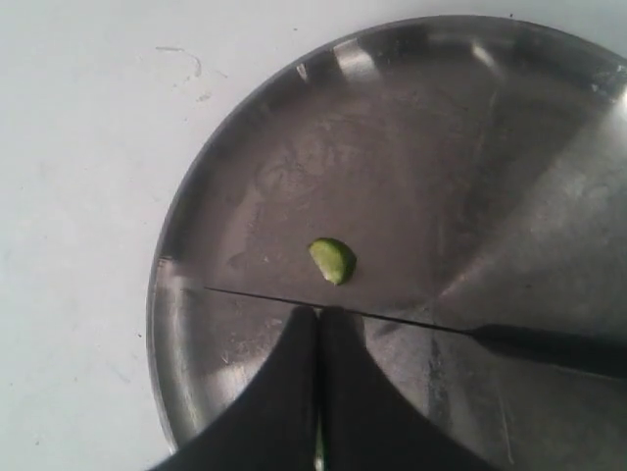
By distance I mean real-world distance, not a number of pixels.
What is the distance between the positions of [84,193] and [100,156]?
2.2 cm

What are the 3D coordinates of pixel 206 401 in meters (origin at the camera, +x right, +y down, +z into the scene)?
(-0.049, 0.086, 0.222)

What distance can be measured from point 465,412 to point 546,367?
0.124 ft

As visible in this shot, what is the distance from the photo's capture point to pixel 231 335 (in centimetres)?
22.9

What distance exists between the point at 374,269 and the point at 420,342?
0.038m

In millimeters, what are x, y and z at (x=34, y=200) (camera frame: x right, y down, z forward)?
(-154, -7, 270)

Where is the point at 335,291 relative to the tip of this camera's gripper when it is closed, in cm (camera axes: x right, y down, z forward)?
(0.9, 0.5, 10.5)

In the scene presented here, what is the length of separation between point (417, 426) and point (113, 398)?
209mm

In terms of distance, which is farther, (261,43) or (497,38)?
(261,43)

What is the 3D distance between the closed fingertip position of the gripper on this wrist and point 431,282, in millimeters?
110

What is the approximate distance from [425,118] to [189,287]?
5.51 inches

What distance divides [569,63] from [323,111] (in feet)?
0.368

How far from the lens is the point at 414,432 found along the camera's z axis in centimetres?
6.8

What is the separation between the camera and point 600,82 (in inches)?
8.34

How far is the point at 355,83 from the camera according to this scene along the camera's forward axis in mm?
239

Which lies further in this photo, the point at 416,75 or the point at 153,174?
the point at 153,174

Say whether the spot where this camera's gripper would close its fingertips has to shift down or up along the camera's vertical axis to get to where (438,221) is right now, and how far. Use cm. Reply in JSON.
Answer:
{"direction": "up", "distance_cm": 2.8}

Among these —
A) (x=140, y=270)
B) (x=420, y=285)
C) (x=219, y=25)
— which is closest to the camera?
(x=420, y=285)

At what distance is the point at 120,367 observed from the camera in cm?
23.9

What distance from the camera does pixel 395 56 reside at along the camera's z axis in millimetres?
235

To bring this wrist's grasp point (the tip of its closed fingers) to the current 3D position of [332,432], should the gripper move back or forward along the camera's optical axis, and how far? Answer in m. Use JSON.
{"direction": "back", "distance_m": 0.050}

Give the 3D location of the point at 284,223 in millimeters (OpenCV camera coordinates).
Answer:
(-14, 5, 236)

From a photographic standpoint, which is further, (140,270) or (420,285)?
(140,270)

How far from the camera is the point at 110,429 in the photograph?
0.233 meters

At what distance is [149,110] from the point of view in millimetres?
268

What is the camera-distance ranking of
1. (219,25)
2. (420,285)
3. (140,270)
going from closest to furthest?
(420,285) → (140,270) → (219,25)

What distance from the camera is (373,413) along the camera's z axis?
0.239 ft
